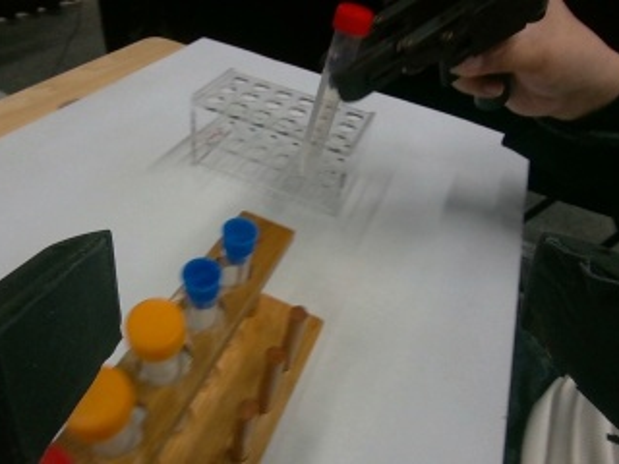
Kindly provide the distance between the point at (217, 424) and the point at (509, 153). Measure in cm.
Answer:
46.9 centimeters
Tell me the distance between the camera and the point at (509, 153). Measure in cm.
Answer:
53.1 centimeters
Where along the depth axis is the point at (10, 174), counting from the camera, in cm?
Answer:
36.3 centimeters
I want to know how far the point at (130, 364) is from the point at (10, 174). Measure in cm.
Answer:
29.5 centimeters
